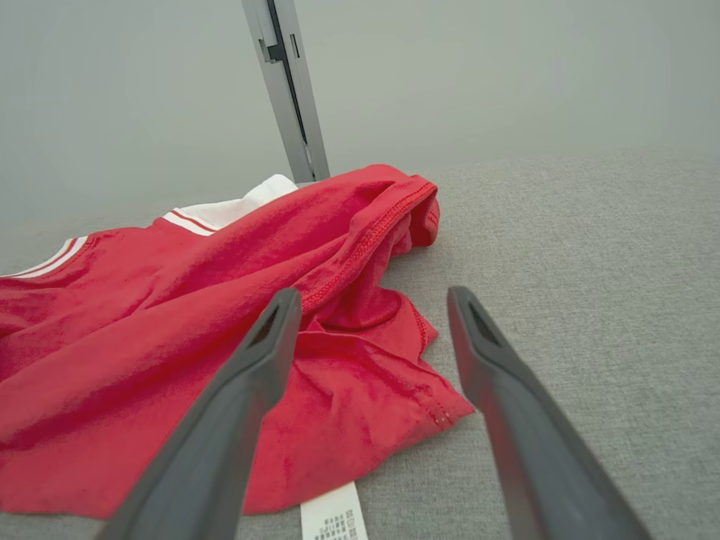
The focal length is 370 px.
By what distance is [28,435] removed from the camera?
0.599 ft

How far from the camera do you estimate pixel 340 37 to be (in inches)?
22.94

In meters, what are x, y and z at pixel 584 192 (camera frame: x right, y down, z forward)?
(0.191, -0.066, 0.313)

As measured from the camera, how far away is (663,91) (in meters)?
0.584

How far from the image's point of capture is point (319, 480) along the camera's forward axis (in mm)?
157

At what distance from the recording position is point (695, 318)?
19.3 centimetres

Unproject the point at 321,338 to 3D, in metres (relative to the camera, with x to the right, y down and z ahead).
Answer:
(-0.020, 0.037, 0.197)

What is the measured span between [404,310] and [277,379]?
0.409 feet

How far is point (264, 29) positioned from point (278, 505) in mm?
664

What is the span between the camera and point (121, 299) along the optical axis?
25.2 centimetres

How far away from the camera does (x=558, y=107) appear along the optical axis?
61.5 cm

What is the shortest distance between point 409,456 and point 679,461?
0.352 feet

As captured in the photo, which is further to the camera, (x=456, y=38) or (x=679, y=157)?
(x=456, y=38)

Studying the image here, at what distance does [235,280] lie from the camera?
224mm

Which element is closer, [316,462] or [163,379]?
[316,462]

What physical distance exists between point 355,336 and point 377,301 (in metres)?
0.031

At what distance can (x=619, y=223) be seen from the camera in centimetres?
26.8

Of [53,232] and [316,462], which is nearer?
[316,462]

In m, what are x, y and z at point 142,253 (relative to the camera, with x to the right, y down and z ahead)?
(-0.184, -0.014, 0.313)

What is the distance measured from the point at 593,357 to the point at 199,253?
0.234 metres

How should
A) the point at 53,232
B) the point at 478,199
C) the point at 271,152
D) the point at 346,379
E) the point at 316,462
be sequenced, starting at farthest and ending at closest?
the point at 271,152 → the point at 53,232 → the point at 478,199 → the point at 346,379 → the point at 316,462

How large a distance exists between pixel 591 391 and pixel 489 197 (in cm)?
19.6

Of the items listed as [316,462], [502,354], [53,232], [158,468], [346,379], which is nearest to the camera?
[158,468]
